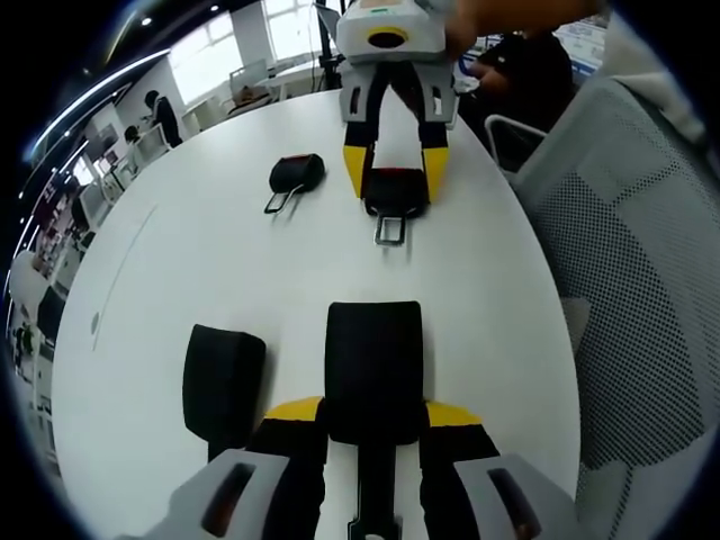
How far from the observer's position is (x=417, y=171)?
18.5 centimetres

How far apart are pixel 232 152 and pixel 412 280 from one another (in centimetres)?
39.5

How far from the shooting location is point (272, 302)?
16.3cm

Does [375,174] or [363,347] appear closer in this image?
[363,347]

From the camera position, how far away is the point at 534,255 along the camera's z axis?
0.163 meters

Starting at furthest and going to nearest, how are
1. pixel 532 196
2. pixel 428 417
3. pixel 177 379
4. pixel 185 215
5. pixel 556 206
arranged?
1. pixel 185 215
2. pixel 532 196
3. pixel 556 206
4. pixel 177 379
5. pixel 428 417

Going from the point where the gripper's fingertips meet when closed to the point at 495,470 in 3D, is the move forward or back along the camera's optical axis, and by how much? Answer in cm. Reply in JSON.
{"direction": "back", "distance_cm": 6.8}

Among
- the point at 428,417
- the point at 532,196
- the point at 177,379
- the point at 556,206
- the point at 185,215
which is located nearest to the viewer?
the point at 428,417

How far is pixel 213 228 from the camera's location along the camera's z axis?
217 mm

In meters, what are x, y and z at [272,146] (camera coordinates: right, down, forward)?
(-0.151, -0.215, 0.302)

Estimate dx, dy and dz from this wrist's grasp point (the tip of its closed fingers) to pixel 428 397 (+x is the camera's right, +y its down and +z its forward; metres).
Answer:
(0.030, 0.006, 0.007)

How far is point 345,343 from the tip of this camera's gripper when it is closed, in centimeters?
3.6

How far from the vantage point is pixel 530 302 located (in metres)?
0.144

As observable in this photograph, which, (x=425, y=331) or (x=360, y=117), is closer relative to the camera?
(x=425, y=331)

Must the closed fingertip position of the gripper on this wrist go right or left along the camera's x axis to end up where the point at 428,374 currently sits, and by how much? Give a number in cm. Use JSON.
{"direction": "right", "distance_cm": 3.0}

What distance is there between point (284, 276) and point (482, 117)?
912mm

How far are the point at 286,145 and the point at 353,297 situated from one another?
280 mm

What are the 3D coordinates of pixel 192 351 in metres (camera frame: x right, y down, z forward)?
(-0.113, 0.042, 0.116)

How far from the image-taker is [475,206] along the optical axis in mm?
195

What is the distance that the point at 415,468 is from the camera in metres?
0.101

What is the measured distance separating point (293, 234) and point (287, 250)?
0.018 m

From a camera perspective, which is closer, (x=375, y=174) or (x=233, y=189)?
(x=375, y=174)

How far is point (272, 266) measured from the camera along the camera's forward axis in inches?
7.08

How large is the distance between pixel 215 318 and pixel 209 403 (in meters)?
0.078

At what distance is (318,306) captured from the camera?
158 millimetres

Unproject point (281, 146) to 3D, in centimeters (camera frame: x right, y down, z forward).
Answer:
(-13.2, -20.7, 29.5)

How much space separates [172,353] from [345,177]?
24.2cm
